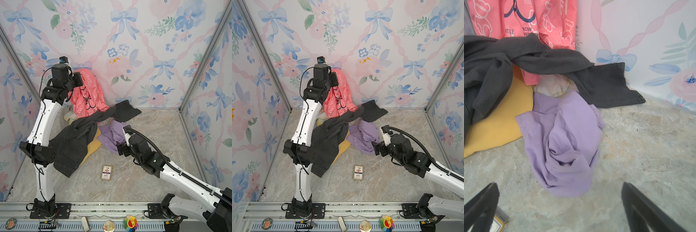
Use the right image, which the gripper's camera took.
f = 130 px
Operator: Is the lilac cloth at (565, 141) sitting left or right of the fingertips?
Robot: right
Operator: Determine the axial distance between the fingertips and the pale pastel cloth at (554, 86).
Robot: roughly 37.0 cm
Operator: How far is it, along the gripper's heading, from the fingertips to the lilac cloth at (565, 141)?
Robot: roughly 17.1 cm
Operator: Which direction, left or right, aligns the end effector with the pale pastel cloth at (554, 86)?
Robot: left
